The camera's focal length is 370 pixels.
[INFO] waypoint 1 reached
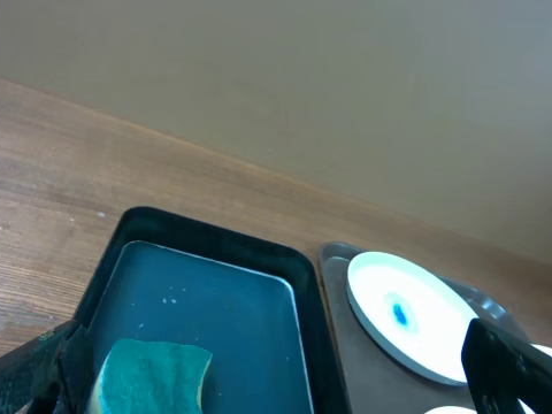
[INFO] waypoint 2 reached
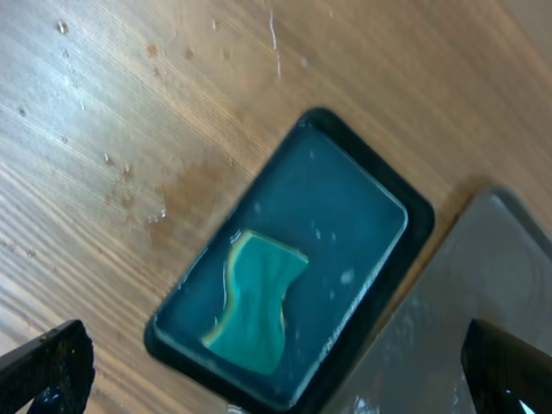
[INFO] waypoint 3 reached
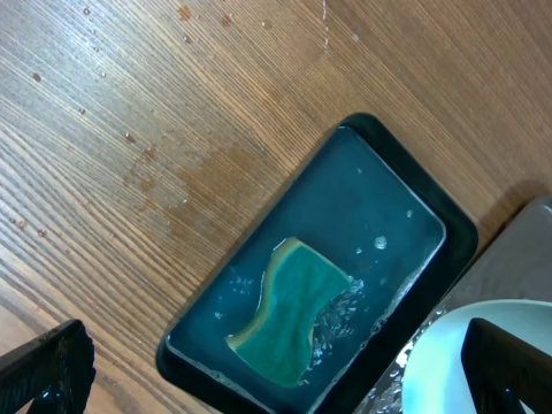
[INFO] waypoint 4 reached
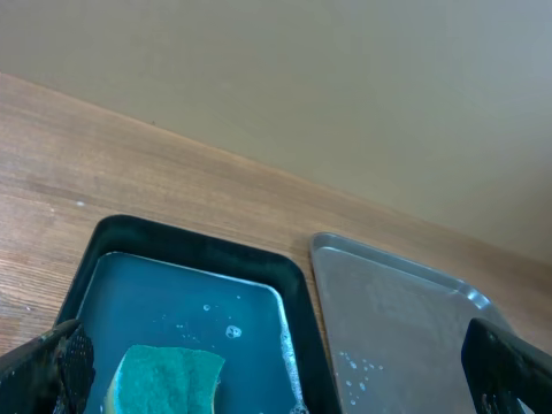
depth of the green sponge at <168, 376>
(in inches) Approximately 9.0 in.
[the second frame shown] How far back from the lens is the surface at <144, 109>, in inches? About 13.4 in.
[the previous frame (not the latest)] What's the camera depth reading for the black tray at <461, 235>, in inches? I'd say 15.3 in.
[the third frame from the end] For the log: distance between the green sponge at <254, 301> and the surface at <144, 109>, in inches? I get 8.3 in.
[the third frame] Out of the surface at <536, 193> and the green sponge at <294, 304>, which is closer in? The green sponge at <294, 304> is the nearer one.
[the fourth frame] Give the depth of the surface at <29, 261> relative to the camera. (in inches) Roughly 11.4 in from the viewpoint.
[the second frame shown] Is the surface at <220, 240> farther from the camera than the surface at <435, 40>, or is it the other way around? Farther: the surface at <435, 40>
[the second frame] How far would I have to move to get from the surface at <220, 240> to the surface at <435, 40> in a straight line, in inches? Around 13.5 in.
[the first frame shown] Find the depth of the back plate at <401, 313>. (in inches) The camera is 17.3 in from the back plate at <401, 313>.
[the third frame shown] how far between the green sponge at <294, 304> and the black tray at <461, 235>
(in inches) Around 7.5 in, point to point.
